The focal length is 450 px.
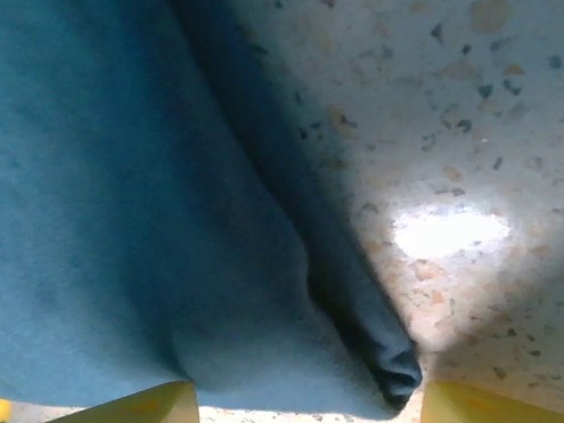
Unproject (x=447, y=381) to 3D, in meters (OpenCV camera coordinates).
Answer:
(0.034, 0.035, 0.088)

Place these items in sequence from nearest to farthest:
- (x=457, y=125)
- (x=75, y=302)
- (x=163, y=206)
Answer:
1. (x=457, y=125)
2. (x=163, y=206)
3. (x=75, y=302)

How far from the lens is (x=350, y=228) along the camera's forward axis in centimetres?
7.7

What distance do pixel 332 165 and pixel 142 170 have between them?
0.032m

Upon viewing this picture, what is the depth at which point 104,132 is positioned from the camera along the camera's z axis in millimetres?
77

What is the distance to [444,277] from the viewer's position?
7.4 centimetres

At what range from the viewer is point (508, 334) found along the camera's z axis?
75mm

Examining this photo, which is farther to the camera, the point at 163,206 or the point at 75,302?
the point at 75,302

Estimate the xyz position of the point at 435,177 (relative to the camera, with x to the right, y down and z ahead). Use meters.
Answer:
(0.023, -0.005, 0.065)

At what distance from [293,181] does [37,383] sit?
0.120 m

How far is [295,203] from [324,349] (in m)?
0.029

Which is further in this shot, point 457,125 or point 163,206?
point 163,206

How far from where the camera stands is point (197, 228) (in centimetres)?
7.9

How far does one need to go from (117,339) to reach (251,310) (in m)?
0.042

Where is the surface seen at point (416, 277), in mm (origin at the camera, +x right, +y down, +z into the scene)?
(24, 12, 77)

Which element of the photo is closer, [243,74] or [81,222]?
[243,74]

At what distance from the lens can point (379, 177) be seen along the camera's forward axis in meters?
0.069

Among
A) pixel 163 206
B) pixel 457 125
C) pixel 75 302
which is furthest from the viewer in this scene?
pixel 75 302

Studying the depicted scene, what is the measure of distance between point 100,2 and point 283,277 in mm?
51

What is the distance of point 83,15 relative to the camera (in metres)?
0.068

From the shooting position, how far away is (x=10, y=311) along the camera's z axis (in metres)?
0.119

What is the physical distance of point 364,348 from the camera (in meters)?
0.086

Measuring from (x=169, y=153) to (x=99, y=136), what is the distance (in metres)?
0.014
